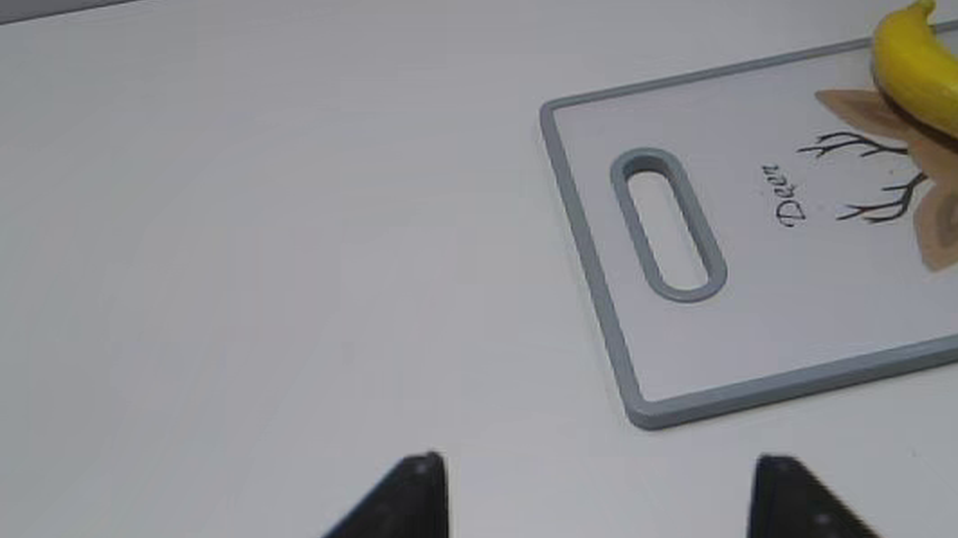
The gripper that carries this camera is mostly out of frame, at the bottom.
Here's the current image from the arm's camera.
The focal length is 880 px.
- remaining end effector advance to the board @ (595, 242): 32 centimetres
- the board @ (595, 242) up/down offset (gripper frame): 6 centimetres down
